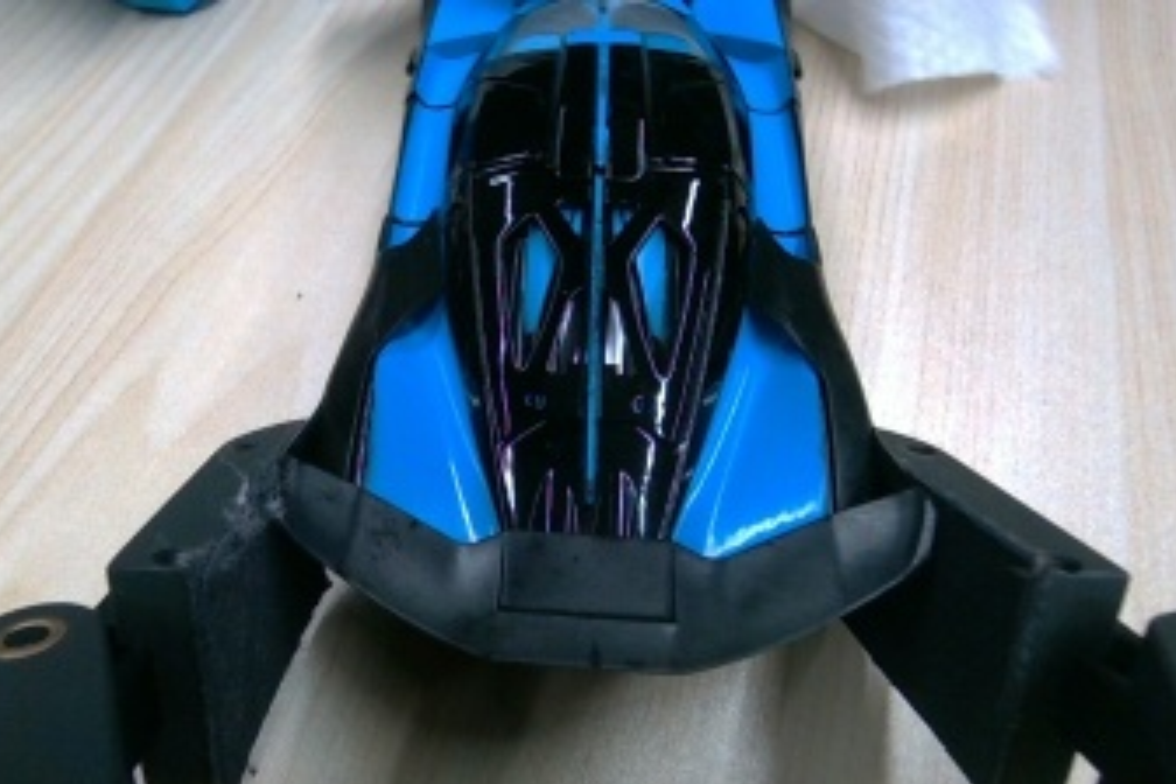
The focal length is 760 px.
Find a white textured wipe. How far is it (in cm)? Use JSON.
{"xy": [918, 40], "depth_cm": 15.9}
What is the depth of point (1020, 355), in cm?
12.0
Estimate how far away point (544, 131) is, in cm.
9.3
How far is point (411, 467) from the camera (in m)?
0.077
